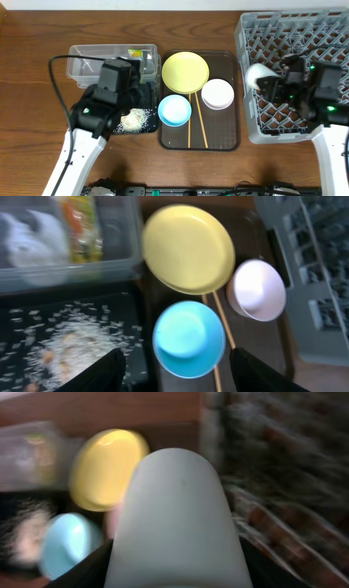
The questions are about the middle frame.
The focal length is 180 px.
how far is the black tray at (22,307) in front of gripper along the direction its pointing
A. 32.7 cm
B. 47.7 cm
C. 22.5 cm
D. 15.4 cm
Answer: D
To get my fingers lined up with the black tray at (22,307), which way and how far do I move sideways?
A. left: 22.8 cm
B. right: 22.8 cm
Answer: A
